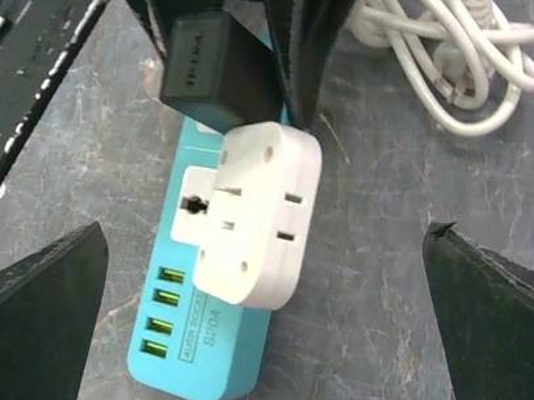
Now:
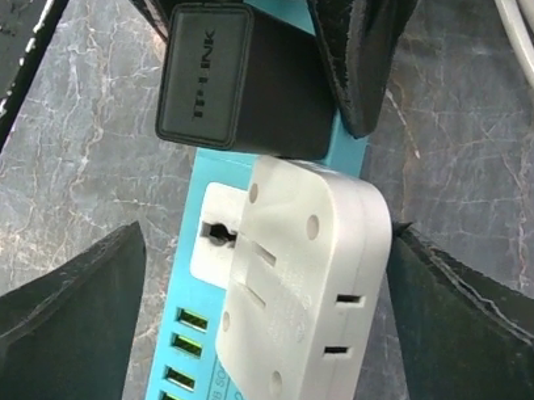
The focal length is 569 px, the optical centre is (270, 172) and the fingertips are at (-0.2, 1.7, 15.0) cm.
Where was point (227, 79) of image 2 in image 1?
[211, 58]
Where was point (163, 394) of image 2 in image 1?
[145, 342]
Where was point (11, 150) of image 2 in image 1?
[23, 161]
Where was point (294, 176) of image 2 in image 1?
[255, 129]
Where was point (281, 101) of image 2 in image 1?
[247, 85]
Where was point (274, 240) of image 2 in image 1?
[241, 178]
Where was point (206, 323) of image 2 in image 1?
[183, 277]
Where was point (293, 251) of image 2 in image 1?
[254, 177]
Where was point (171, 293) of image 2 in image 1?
[154, 259]
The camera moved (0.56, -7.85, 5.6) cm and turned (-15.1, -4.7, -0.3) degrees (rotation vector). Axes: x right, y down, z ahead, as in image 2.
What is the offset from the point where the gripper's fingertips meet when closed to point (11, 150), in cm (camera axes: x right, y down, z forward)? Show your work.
Same point in image 1: (23, 161)
Lens distortion: small
Corrected for the turn = (23, 161) rotated by (15.1, 4.7, 0.3) degrees = (69, 8)
Disparity in y = 8 - 150 = -142 px
Pixels from centre = 8 - 172 = -164 px
Depth = (focal length · move down - pixels from centre · move ahead) / disparity = (569 · (-7.85) - (-164) · 5.6) / (-142) = (-4466.65 - (-918.4)) / (-142) = -3548.25 / (-142) = 25.0 cm
Right of the camera = (x - centre x) · depth / focal length = (11 - 270) · 25.0 / 569 = -11.4 cm
Down from the camera = (y - centre y) · depth / focal length = (150 - 172) · 25.0 / 569 = -1.0 cm
Offset = (right, down, depth) - fingertips = (-11.4, -1.0, 25.0) - (-0.2, 1.7, 15.0) = (-11.2, -2.7, 10.0) cm
Between the fingers? no
